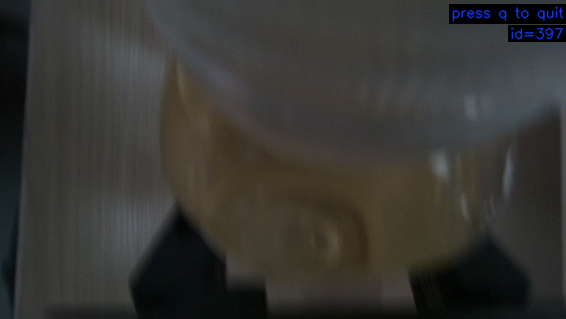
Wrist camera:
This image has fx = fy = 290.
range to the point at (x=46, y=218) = 15.8 centimetres
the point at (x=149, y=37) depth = 19.8 centimetres
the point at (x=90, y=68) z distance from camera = 17.3 centimetres
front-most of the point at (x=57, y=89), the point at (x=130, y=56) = the point at (x=57, y=89)
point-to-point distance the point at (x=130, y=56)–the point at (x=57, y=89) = 4.7 centimetres
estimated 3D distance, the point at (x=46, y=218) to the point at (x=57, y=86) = 7.3 centimetres
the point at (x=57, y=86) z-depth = 16.1 centimetres
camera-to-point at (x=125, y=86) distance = 18.6 centimetres
